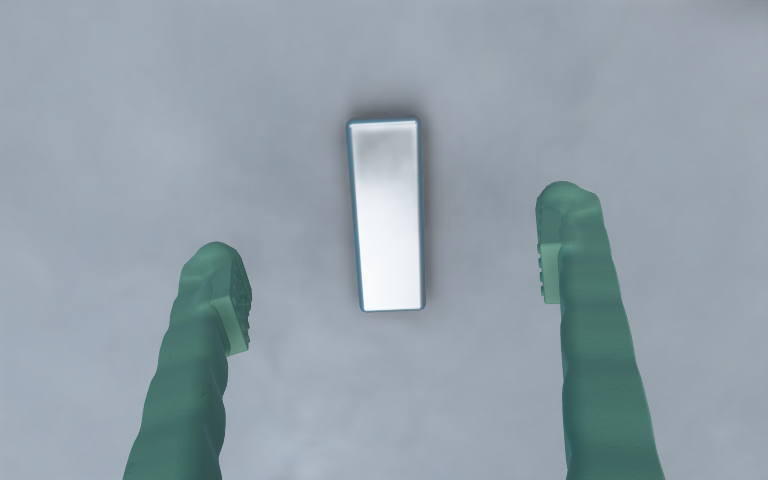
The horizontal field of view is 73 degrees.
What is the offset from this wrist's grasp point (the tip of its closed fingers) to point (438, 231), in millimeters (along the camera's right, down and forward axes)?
(21, -5, 37)

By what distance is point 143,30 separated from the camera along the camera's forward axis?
7.20 inches

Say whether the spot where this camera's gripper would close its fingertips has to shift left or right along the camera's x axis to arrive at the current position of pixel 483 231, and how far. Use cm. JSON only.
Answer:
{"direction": "right", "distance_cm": 3.9}

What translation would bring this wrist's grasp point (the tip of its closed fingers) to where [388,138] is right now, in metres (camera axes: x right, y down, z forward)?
(0.000, -0.038, 0.013)

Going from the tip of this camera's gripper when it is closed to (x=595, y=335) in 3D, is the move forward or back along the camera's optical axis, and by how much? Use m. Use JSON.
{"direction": "back", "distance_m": 0.079}

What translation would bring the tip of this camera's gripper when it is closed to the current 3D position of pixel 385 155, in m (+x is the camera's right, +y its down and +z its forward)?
(-0.001, -0.033, 0.015)

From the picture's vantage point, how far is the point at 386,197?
19.4 centimetres

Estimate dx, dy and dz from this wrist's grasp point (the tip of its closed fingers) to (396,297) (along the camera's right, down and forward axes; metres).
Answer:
(0.004, 0.022, 0.037)

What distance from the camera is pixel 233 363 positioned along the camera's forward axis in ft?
0.77

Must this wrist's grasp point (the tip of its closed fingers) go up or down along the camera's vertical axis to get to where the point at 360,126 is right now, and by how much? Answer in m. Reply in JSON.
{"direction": "up", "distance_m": 0.042}

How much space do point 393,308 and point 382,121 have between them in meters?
0.08

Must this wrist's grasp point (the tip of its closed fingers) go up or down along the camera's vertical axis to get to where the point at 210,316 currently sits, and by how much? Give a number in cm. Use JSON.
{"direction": "down", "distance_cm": 1.8}

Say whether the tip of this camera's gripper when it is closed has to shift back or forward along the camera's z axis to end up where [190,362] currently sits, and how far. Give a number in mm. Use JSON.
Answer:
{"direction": "back", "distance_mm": 60}

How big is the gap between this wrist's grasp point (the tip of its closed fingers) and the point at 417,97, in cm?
5.8

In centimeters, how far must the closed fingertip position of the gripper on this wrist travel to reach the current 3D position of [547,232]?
5.6

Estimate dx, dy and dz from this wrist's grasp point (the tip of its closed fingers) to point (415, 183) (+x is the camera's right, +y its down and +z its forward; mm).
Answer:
(10, -23, 19)

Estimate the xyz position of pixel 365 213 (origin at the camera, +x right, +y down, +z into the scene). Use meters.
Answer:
(-0.007, -0.010, 0.197)

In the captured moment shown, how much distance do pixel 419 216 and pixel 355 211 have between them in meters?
0.03

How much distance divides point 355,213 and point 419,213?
0.080ft

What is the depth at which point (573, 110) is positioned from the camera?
0.628 ft
